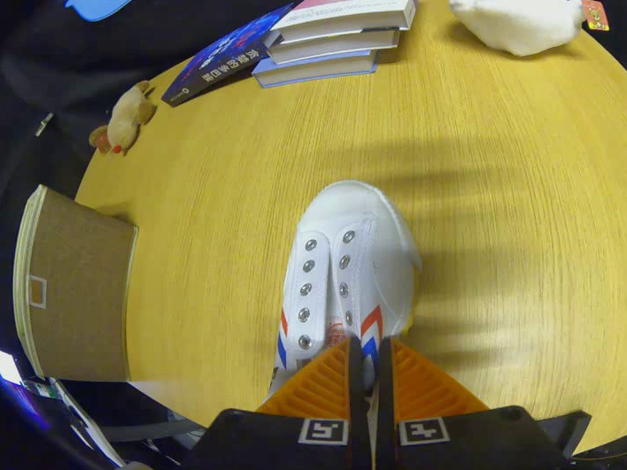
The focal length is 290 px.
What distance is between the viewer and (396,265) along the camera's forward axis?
0.500 feet

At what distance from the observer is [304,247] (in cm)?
18.1

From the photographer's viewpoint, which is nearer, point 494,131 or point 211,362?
point 494,131

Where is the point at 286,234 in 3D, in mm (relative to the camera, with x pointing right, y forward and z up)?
(-24, 258, 1)

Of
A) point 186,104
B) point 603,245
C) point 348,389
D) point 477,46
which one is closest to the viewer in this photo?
point 348,389

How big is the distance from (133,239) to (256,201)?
230 millimetres

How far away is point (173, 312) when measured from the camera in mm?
297

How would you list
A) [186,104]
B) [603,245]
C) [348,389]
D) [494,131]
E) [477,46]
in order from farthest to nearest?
[186,104]
[477,46]
[494,131]
[603,245]
[348,389]

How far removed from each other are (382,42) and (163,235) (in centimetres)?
36.9

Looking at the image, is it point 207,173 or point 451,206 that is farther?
point 207,173

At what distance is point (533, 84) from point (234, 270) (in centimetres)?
37.5

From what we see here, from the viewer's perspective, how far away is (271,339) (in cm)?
23.3

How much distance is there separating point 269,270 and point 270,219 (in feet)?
0.181

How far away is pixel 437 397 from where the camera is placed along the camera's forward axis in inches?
3.25

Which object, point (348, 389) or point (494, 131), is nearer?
point (348, 389)

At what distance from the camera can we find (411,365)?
0.111 metres

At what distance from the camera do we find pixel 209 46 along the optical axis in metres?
0.465

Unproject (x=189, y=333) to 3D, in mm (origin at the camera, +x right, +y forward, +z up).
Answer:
(-139, 278, -119)

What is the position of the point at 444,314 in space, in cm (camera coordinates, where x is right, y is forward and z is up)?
(8.8, 17.9, -6.5)

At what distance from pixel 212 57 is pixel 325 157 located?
335 mm

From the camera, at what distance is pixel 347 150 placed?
0.851 ft

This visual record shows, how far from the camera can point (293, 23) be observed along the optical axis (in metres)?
0.246
